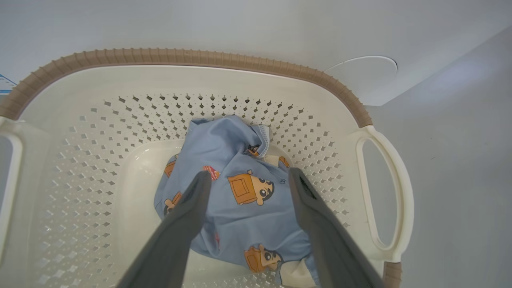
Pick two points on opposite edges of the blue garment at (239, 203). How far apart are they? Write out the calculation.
True size ≈ 17.4 cm
Opposite edges: (221, 259), (265, 126)
Apparent size = √((265 - 221)² + (259 - 126)²) = 140 px
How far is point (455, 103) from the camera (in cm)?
42.4
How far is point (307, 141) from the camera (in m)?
0.250
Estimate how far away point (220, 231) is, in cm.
22.8
